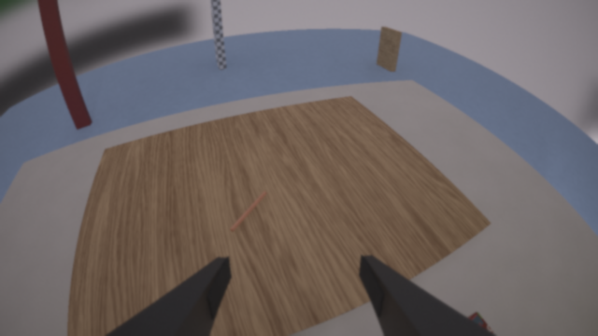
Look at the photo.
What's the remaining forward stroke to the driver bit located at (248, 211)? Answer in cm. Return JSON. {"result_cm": 11.3}
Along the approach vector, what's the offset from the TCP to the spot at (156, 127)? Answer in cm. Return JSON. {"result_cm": 26.1}
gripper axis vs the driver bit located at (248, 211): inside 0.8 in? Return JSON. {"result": false}
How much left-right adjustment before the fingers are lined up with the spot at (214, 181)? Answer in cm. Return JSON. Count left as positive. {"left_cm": 9.0}
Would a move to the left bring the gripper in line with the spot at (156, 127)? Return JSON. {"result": true}
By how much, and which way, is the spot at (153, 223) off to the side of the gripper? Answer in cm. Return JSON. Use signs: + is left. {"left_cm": 14.4}
